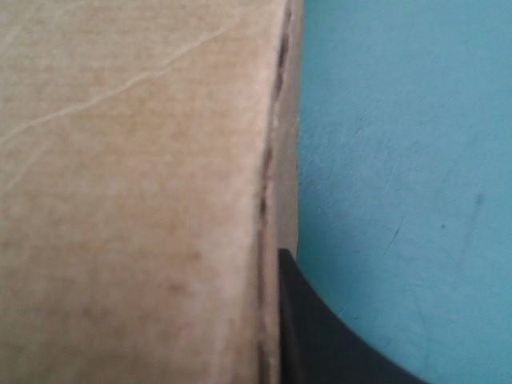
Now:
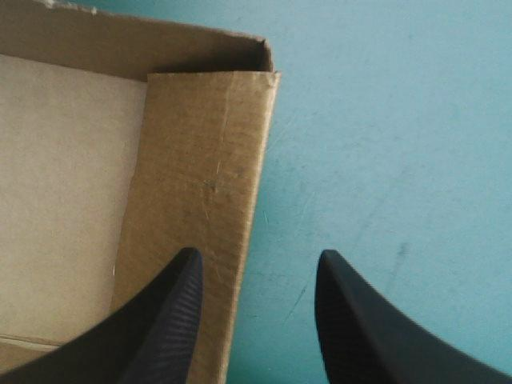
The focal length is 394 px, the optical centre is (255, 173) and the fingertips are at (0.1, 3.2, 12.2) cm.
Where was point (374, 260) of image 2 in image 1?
[455, 207]
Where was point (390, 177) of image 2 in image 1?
[461, 144]
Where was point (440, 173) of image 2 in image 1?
[505, 139]
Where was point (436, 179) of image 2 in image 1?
[502, 144]
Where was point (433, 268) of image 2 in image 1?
[508, 214]
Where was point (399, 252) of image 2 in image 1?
[476, 201]
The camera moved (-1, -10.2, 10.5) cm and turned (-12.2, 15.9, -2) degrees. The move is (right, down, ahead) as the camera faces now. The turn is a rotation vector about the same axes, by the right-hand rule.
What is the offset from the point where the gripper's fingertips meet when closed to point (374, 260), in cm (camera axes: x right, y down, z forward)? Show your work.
Same point in image 1: (455, 207)
Lens distortion: small
With the camera's turn undone = (455, 207) rotated by (12.2, -15.9, 2) degrees = (332, 128)
Disparity in y = 128 − 260 = -132 px
Pixels from centre = 128 − 173 = -45 px
Depth = (focal length × move down − pixels from centre × move ahead) / disparity = (394 × (-10.2) − (-45) × 10.5) / (-132) = (-4018.8 − (-472.5)) / (-132) = -3546.3 / (-132) = 26.9 cm
Right of the camera = (x − centre x) × depth / focal length = (374 − 255) × 26.9 / 394 = 8.1 cm
Down from the camera = (y − centre y) × depth / focal length = (260 − 173) × 26.9 / 394 = 5.9 cm
From the fingertips = (right, down, depth) − fingertips = (8.1, 5.9, 26.9) − (0.1, 3.2, 12.2) = (8.0, 2.7, 14.7) cm
Between the fingers? no
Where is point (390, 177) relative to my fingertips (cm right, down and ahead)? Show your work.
Same point in image 1: (461, 144)
Lens distortion: small
With the camera's turn undone = (461, 144) rotated by (12.2, -15.9, 2) degrees = (343, 69)
Disparity in y = 69 − 177 = -108 px
Pixels from centre = 69 − 173 = -104 px
Depth = (focal length × move down − pixels from centre × move ahead) / disparity = (394 × (-10.2) − (-104) × 10.5) / (-108) = (-4018.8 − (-1092)) / (-108) = -2926.8 / (-108) = 27.1 cm
Right of the camera = (x − centre x) × depth / focal length = (390 − 255) × 27.1 / 394 = 9.3 cm
Down from the camera = (y − centre y) × depth / focal length = (177 − 173) × 27.1 / 394 = 0.3 cm
From the fingertips = (right, down, depth) − fingertips = (9.3, 0.3, 27.1) − (0.1, 3.2, 12.2) = (9.2, -2.9, 14.9) cm
Between the fingers? no
